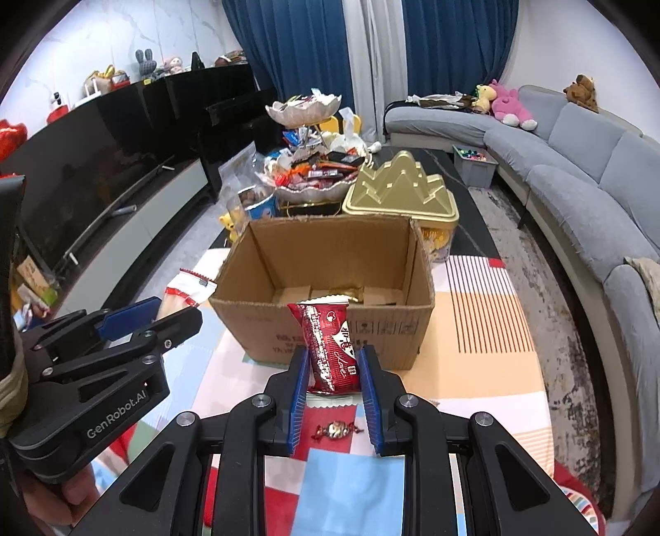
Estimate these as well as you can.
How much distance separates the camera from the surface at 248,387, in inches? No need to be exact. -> Around 13 inches.
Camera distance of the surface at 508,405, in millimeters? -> Around 262 millimeters.
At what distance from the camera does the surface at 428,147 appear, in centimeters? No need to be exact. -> Around 162 centimeters.
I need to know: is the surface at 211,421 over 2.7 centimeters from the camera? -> Yep.
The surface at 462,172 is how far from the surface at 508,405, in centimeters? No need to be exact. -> Around 159 centimeters.
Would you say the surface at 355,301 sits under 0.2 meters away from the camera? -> Nope.
